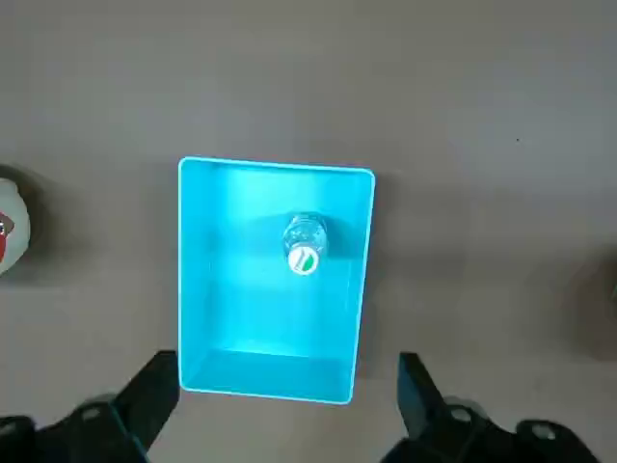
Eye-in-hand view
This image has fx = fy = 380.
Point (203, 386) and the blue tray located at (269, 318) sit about 14.0cm from each other.
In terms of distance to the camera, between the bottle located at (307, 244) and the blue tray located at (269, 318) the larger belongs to the blue tray.
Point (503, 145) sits 53.8cm from the camera.
